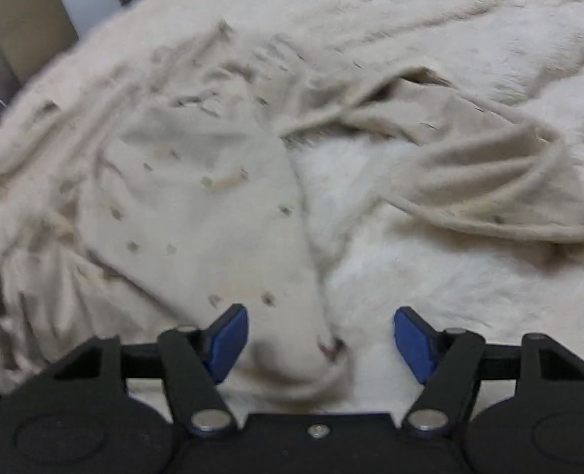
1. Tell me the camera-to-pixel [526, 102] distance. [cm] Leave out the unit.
25.6
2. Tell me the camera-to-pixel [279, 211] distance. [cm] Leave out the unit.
22.6
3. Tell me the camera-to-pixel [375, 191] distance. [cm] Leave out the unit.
22.5
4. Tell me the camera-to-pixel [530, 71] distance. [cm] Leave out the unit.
26.3
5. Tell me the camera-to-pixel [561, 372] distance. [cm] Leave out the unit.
6.7
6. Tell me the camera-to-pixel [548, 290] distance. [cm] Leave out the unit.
14.7
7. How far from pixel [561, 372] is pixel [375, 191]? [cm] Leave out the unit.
17.0
